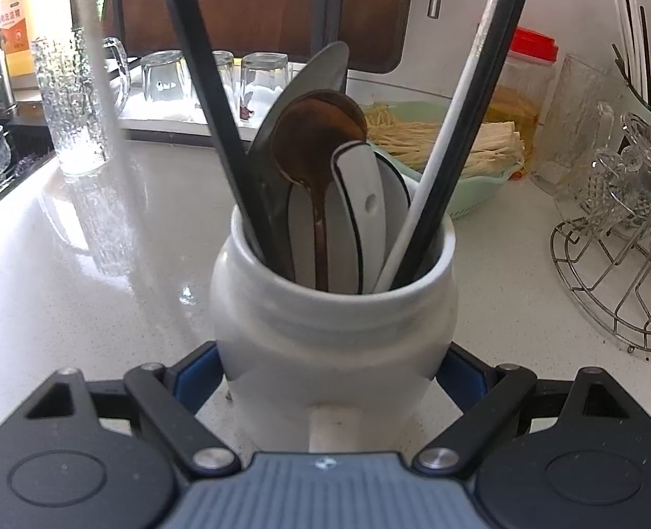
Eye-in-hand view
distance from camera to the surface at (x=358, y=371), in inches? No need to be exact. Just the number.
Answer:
3
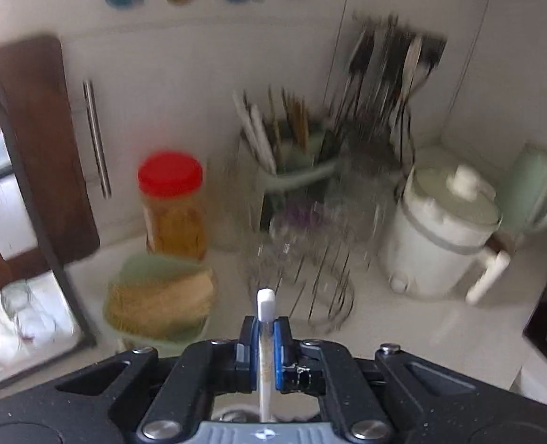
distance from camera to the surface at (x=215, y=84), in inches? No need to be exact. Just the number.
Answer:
20
